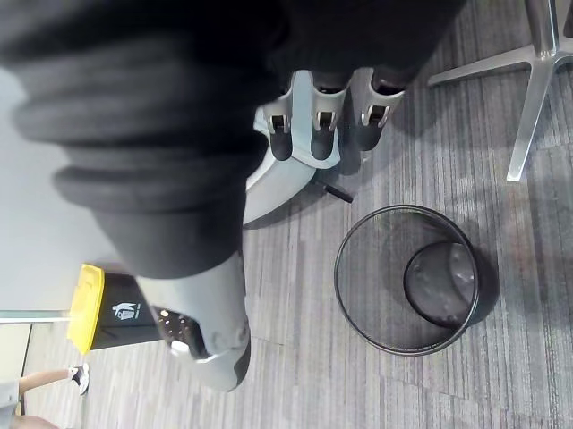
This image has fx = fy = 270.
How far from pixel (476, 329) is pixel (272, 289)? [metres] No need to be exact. 0.59 m
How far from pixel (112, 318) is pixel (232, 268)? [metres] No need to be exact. 1.36 m
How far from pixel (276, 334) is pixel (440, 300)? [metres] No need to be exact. 0.52 m
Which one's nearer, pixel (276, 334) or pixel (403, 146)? pixel (403, 146)
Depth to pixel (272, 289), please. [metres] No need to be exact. 0.95 m
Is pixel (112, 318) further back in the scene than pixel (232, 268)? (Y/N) Y
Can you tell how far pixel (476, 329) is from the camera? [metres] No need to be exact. 0.52 m
